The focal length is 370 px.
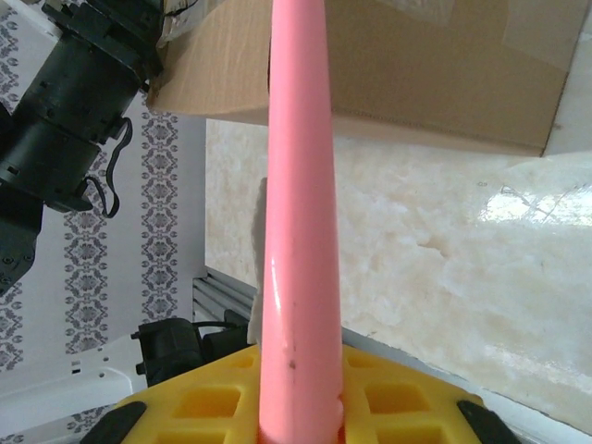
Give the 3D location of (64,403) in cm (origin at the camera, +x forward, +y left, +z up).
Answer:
(37.3, 24.0, -18.4)

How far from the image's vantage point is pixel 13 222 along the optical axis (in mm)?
248

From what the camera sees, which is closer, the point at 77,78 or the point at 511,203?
the point at 511,203

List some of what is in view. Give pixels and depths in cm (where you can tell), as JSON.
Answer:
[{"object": "box", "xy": [416, 65]}, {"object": "pink utility knife", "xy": [296, 231], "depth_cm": 6.5}]

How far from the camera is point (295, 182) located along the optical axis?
2.70 inches

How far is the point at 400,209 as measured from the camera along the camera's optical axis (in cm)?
27.9

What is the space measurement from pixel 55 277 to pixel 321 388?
29.43 inches

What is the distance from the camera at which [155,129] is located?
0.737m

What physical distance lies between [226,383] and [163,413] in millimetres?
13

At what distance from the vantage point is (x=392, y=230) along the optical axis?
0.941 feet

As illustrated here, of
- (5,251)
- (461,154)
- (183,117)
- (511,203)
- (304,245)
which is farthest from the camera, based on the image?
(183,117)

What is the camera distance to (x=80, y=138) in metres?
0.254

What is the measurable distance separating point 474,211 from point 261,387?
0.674ft

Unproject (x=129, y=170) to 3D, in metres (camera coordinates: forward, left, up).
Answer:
(0.714, 0.328, 0.109)

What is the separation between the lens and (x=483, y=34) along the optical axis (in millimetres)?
144

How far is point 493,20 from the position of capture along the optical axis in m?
0.148

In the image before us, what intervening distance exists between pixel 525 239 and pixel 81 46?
0.978ft
